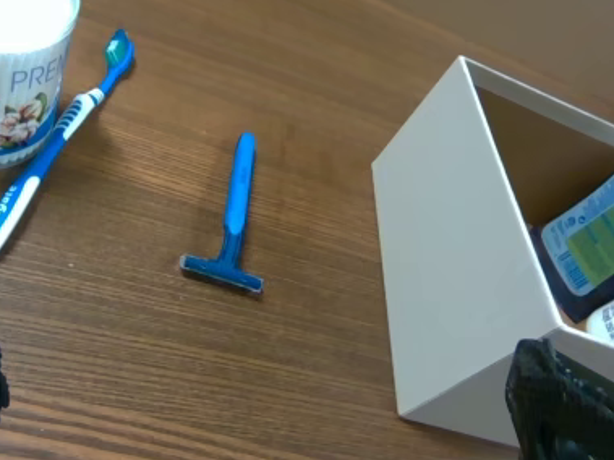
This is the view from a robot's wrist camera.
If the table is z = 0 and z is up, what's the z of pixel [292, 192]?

0.0 centimetres

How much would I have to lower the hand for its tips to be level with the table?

13.7 centimetres

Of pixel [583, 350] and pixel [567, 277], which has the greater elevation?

pixel [583, 350]

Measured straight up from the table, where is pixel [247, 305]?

0.0 centimetres

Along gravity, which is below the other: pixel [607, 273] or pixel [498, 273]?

pixel [607, 273]

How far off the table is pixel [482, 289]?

7.4 centimetres

